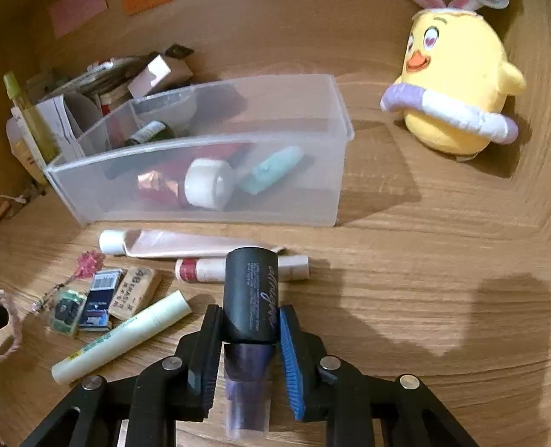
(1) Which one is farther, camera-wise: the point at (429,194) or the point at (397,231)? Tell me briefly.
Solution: Farther: the point at (429,194)
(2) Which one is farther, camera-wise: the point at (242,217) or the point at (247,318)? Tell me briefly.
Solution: Farther: the point at (242,217)
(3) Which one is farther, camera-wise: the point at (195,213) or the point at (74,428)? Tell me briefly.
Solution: Farther: the point at (195,213)
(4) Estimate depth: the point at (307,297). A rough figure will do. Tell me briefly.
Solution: The camera is 6 in from the point at (307,297).
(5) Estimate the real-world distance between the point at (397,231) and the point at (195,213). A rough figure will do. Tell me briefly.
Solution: 6 in or so.
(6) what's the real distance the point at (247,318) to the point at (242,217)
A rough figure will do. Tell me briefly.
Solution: About 4 in, straight-line.
